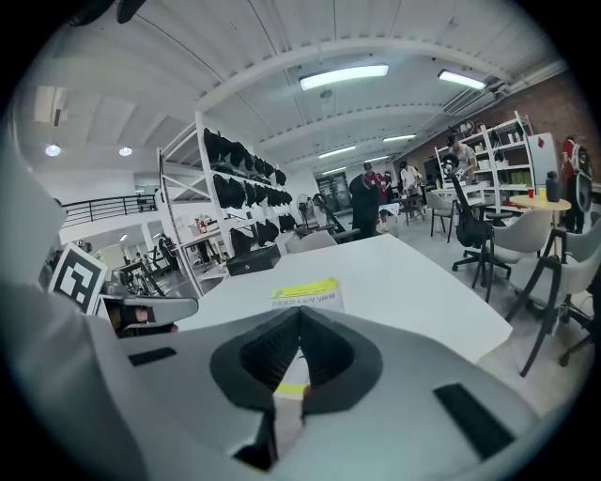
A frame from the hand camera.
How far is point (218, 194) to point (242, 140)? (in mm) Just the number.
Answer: 2363
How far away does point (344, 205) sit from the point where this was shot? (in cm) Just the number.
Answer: 394.9
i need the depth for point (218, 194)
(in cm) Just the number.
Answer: 87.6
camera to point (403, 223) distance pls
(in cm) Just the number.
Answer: 303.8
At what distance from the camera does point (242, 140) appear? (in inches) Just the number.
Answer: 95.6
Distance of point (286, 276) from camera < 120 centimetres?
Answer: yes
